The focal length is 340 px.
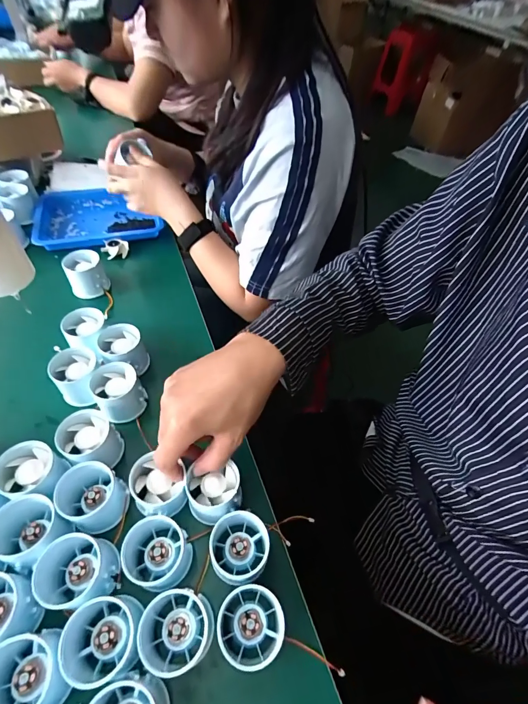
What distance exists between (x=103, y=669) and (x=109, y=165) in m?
0.597

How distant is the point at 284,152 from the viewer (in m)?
0.425

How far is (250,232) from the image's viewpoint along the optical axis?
49.5cm

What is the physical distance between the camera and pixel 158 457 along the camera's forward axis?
29.9cm

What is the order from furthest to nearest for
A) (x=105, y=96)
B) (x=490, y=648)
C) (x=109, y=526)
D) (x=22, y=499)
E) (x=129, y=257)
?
(x=105, y=96) → (x=129, y=257) → (x=490, y=648) → (x=109, y=526) → (x=22, y=499)

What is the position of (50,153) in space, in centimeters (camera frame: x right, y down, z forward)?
(-46.1, -42.8, 73.2)

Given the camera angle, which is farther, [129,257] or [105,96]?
[105,96]

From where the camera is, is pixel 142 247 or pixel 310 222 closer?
pixel 310 222

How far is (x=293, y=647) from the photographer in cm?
28.7

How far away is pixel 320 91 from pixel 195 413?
431mm

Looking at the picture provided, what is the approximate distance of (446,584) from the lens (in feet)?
1.357

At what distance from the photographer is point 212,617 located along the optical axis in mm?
300

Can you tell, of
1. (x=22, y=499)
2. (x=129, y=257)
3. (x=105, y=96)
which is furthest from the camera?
(x=105, y=96)

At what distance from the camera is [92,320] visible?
0.458m

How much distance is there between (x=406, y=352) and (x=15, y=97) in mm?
1036

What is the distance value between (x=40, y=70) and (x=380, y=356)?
1380 millimetres

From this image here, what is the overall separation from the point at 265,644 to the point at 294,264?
0.439m

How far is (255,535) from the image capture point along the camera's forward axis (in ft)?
1.078

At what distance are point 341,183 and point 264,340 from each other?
1.044ft

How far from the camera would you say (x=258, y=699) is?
0.268 meters

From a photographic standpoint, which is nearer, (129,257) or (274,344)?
(274,344)

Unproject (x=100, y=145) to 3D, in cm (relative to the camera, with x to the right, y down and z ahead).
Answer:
(-48.9, -61.7, 101.4)

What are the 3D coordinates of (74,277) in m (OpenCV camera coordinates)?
(-0.280, -0.110, 0.502)
